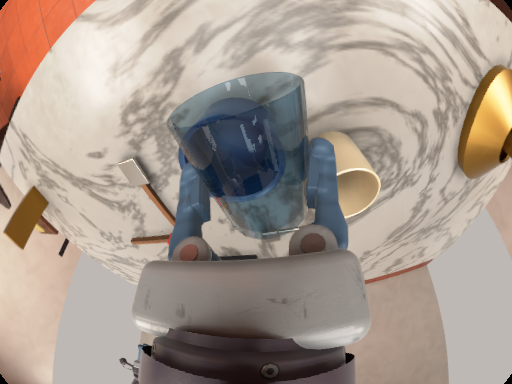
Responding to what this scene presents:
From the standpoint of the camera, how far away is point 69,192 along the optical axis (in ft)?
0.969

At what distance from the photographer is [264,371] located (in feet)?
0.080

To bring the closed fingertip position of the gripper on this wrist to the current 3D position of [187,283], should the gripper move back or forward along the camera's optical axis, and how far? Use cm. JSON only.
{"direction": "back", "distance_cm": 7.3}

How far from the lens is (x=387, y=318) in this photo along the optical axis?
3042 mm

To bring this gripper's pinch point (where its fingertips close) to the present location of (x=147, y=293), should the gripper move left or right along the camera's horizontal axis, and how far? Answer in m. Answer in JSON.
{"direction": "left", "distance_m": 0.034}

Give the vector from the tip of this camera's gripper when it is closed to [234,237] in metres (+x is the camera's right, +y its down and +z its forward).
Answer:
(-0.044, 0.114, 0.260)

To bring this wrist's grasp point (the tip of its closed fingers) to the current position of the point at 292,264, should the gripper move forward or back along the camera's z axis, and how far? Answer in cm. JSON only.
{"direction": "back", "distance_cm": 7.5}

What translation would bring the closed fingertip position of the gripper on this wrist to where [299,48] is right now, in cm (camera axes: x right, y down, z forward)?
(4.2, -11.8, 2.0)

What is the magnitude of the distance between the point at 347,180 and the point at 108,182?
0.393 m

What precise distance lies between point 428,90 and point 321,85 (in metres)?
0.156

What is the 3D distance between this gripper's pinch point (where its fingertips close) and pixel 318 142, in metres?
0.042

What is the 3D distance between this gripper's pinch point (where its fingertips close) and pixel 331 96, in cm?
12.9

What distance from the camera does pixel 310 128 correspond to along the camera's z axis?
20.6 centimetres

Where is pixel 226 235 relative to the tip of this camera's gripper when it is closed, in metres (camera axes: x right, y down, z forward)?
(-0.060, 0.108, 0.255)

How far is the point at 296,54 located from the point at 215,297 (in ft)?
0.647

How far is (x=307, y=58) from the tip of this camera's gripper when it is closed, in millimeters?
125

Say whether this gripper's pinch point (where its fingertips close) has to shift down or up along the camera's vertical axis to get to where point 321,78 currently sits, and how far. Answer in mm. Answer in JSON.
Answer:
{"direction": "up", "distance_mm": 97}

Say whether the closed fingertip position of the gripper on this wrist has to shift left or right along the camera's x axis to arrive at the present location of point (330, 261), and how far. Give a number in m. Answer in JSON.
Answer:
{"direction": "right", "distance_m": 0.019}

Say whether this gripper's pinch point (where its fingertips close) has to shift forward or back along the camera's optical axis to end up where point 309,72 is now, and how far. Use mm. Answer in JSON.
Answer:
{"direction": "forward", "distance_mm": 38}

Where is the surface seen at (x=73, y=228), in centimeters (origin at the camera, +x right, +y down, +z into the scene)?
(-63.1, 12.6, 42.8)
